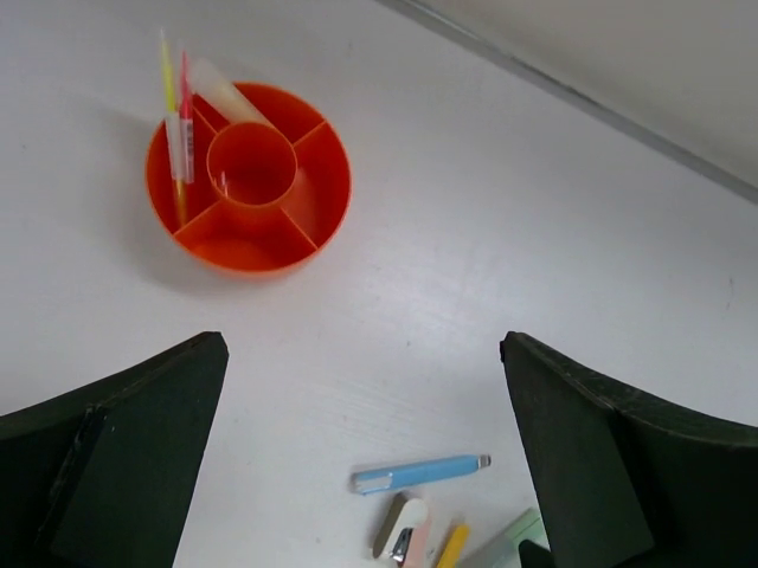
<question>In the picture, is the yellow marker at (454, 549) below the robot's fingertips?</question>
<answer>yes</answer>
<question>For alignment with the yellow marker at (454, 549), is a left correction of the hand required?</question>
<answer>no</answer>
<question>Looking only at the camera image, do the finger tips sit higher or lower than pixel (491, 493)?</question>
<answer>higher</answer>
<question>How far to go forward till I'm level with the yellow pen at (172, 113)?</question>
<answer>8.7 inches</answer>
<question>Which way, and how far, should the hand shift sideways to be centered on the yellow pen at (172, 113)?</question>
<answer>left 5.6 inches</answer>
